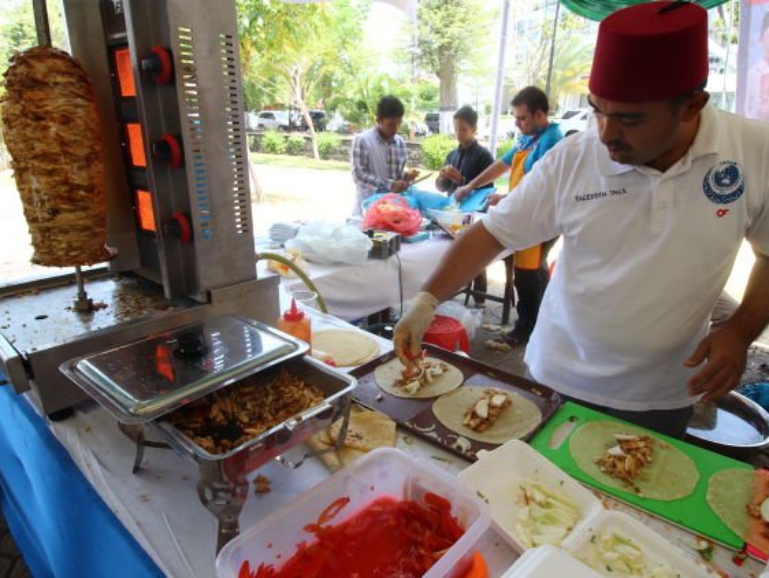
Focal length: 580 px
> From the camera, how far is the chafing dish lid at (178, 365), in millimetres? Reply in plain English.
The range from the camera to the chafing dish lid at (178, 365) is 802 millimetres.
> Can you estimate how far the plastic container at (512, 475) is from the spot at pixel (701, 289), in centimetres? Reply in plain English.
The distance of the spot at pixel (701, 289) from the plastic container at (512, 475) is about 49.1 centimetres.
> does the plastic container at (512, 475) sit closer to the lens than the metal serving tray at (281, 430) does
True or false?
false
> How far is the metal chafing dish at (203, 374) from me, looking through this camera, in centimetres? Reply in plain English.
Seen from the camera, the metal chafing dish at (203, 374) lies at a depth of 77.3 centimetres.
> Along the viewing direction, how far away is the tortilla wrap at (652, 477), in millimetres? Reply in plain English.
The distance from the camera to the tortilla wrap at (652, 477) is 855 millimetres.
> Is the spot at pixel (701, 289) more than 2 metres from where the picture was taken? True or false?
false
